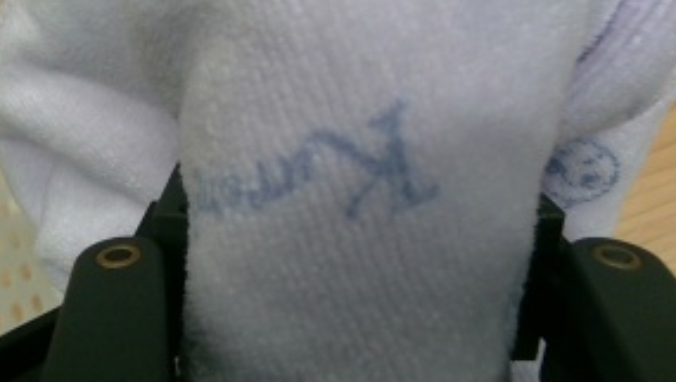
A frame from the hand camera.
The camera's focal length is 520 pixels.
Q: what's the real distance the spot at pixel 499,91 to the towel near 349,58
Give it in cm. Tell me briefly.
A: 2.0 cm
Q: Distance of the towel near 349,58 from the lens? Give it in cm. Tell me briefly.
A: Roughly 6.3 cm.
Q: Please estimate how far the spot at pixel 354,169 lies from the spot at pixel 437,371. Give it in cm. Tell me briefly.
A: Just about 3.2 cm.
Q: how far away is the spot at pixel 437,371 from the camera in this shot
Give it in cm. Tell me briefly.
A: 7.6 cm or so.
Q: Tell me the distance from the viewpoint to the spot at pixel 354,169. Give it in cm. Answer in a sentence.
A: It's about 6.5 cm away.
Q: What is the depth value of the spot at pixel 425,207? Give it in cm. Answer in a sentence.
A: I'd estimate 6.8 cm.
